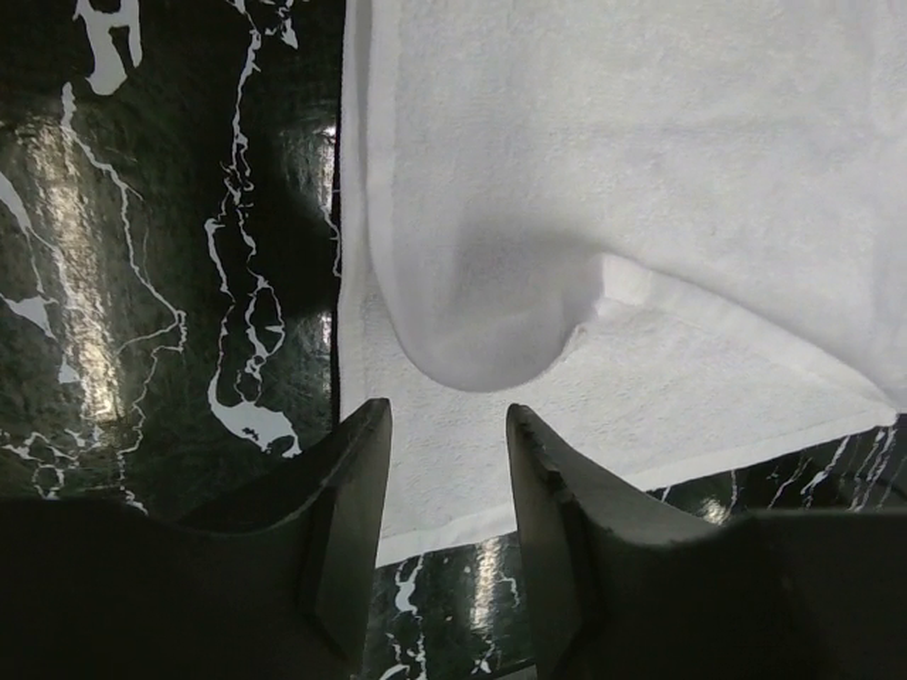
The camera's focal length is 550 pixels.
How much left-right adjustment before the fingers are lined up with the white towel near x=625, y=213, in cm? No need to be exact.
right: 7 centimetres

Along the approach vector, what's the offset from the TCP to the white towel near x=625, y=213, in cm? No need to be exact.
about 9 centimetres

